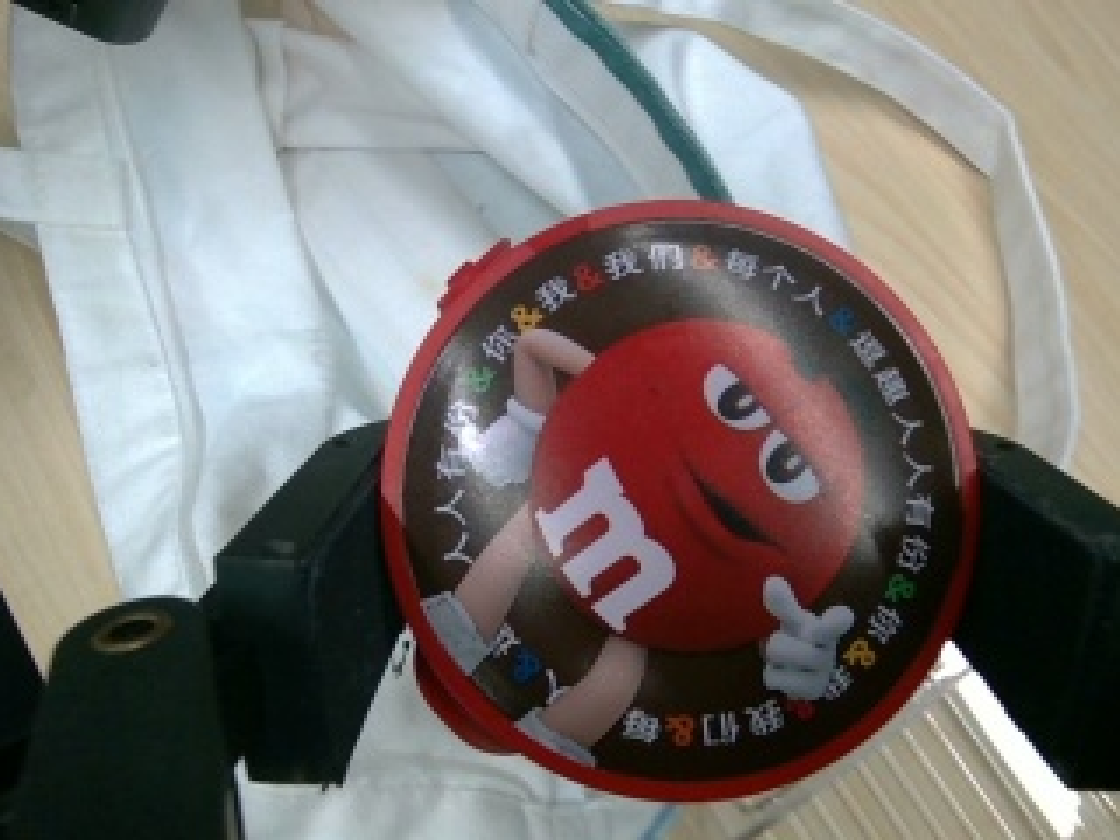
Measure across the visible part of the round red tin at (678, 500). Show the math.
Actual size ≈ 6.0 cm
Endpoints: (386, 500), (974, 500)
Size in pixels = 974 - 386 = 588 px
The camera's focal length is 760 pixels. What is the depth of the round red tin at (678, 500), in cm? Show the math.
Depth = focal length · actual size / size in pixels = 760 · 6.0 / 588 = 7.8 cm
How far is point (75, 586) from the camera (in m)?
0.267
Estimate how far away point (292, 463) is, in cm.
23.7
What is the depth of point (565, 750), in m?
0.074
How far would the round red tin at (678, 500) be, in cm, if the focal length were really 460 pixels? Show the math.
Depth = focal length · actual size / size in pixels = 460 · 6.0 / 588 = 4.7 cm
